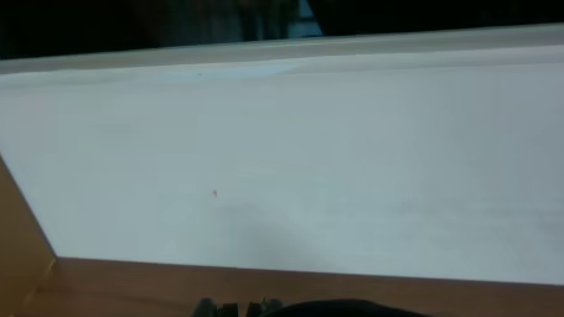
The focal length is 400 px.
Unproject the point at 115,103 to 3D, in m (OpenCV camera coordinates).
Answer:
(-0.231, -0.077, 0.543)

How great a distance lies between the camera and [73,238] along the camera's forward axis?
27.75 inches

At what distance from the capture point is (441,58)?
1.576ft

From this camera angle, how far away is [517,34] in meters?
0.487

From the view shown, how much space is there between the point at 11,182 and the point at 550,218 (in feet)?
2.695

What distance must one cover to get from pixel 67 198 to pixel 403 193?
54.0 cm

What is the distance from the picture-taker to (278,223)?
24.93 inches

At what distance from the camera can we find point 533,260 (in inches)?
24.47

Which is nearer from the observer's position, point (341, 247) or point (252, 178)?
point (252, 178)

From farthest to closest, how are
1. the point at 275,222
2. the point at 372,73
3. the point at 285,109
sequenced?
the point at 275,222 → the point at 285,109 → the point at 372,73

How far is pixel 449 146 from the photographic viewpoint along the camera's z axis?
531 millimetres

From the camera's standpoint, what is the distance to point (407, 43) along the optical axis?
0.496m

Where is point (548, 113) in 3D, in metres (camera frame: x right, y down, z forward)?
(0.304, -0.051, 0.497)

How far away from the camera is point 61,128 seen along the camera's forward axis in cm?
57.3

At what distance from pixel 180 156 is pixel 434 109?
343 millimetres

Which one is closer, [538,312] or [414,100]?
[414,100]

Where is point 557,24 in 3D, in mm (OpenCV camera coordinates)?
(310, -152, 496)

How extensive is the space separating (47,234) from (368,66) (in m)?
0.635

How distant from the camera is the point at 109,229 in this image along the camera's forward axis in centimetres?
68.2

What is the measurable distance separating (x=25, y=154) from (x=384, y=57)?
0.554 meters

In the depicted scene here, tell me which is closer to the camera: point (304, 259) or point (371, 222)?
point (371, 222)

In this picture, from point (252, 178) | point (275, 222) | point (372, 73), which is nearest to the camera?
point (372, 73)

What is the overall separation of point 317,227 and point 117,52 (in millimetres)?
392
